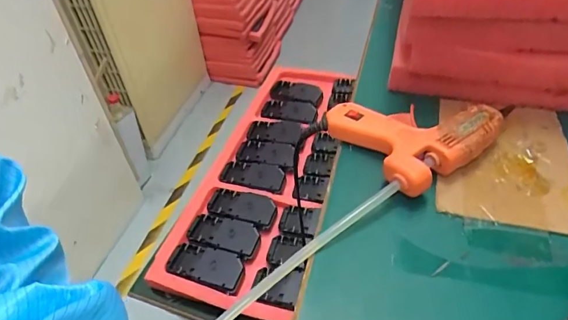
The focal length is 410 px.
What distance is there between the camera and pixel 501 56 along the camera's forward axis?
353 mm

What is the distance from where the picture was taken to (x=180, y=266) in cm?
60.8

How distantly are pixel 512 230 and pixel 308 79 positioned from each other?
73.1 cm

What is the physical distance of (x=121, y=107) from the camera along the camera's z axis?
4.201 feet

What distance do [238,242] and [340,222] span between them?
1.186 feet

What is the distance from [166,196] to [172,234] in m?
0.72

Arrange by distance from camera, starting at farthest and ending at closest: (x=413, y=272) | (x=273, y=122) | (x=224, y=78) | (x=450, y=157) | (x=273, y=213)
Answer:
1. (x=224, y=78)
2. (x=273, y=122)
3. (x=273, y=213)
4. (x=450, y=157)
5. (x=413, y=272)

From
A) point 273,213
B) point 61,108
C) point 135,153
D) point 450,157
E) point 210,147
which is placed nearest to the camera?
point 450,157

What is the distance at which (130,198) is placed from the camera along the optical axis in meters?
1.24

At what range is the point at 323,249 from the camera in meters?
0.28

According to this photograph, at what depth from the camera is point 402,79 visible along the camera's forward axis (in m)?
0.40

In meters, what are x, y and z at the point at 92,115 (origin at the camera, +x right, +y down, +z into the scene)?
(-0.498, -0.116, 1.077)

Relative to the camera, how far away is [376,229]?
293mm

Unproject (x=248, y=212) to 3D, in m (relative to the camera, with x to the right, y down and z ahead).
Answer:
(-0.058, 0.086, 0.671)

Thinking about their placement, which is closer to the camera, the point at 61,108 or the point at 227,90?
the point at 61,108

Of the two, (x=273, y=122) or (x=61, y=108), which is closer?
(x=273, y=122)

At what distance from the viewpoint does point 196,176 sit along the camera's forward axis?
1344mm

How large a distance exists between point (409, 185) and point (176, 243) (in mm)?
447

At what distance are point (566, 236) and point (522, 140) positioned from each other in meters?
0.09

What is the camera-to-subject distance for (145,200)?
1.38 meters

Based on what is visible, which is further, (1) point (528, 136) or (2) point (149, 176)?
(2) point (149, 176)

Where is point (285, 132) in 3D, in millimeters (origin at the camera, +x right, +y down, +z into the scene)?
(2, -54, 805)

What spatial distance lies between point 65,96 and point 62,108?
0.04m
